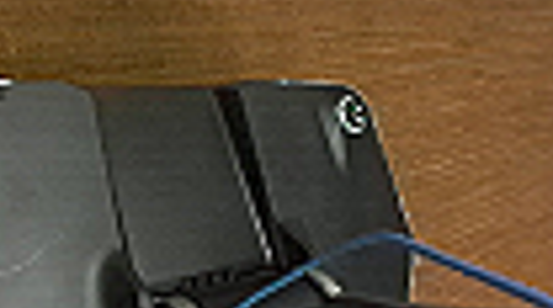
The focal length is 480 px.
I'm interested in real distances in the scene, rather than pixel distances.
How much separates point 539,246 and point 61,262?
1.104 meters

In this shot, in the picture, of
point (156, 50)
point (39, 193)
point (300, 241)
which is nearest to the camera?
point (39, 193)

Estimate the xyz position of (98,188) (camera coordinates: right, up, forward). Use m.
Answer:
(-0.181, -0.035, 0.472)

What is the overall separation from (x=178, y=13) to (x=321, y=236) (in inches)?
19.96

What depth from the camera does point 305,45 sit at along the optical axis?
1.011 m

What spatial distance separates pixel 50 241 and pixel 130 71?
17.17 inches

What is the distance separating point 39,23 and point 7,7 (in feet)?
0.171

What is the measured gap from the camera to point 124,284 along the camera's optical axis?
0.451m

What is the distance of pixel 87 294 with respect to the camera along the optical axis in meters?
0.432

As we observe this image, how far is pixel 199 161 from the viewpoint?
59.2cm

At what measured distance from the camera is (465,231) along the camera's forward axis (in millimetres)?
1094

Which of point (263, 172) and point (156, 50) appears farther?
point (156, 50)

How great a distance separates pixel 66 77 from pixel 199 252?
0.410 metres

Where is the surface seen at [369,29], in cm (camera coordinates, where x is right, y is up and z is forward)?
(19.9, 27.3, 110.3)

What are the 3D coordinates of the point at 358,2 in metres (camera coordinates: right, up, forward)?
(0.176, 0.332, 1.105)

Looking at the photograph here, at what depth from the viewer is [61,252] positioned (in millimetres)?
434

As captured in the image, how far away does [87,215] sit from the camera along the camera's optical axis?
18.01 inches

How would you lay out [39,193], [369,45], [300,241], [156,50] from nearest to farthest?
[39,193]
[300,241]
[156,50]
[369,45]

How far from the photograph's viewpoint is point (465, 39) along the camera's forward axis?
4.183 ft

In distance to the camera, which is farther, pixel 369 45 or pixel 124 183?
pixel 369 45

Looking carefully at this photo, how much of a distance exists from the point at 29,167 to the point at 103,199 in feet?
0.255

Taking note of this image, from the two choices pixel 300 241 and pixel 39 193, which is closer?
pixel 39 193

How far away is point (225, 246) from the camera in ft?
1.849
